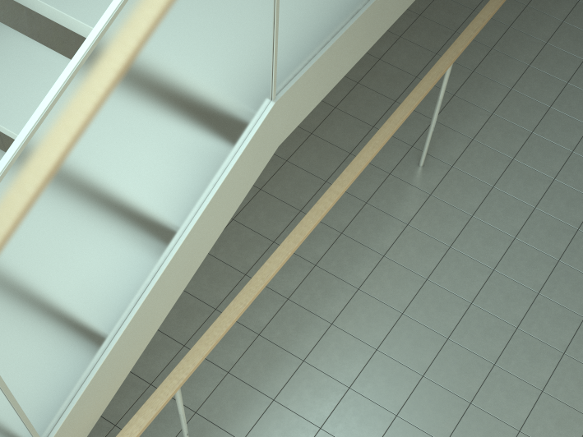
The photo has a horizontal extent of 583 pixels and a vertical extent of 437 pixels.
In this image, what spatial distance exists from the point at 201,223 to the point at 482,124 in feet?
10.7

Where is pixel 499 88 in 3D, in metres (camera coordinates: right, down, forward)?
(1.57, -0.92, 5.84)

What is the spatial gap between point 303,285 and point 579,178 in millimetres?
2195

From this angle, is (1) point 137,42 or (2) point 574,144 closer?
(1) point 137,42

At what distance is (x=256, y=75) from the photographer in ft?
9.35

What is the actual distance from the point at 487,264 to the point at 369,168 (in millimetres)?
1083

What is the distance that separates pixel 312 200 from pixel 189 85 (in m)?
2.57

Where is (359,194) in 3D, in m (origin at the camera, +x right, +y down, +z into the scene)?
(0.46, -0.15, 5.05)

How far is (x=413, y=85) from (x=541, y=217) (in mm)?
1463

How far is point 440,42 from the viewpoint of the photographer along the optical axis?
6.15 metres

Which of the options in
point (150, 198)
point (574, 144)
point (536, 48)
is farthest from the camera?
point (536, 48)

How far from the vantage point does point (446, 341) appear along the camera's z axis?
4.29 meters

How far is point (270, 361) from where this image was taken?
4125 millimetres

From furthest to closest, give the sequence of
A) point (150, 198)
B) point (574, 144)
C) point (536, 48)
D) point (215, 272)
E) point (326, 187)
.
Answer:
point (536, 48)
point (574, 144)
point (326, 187)
point (215, 272)
point (150, 198)

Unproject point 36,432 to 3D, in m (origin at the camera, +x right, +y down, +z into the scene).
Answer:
(-0.93, 0.75, 2.44)

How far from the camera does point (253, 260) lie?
4.62 metres

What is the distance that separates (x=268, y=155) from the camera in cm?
319

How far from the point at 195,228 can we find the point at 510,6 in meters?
4.54

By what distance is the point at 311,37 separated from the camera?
10.3 feet

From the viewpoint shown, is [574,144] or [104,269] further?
[574,144]

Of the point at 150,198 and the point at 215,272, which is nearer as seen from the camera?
the point at 150,198

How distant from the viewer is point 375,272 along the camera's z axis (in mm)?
4613

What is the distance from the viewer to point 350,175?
3.94m
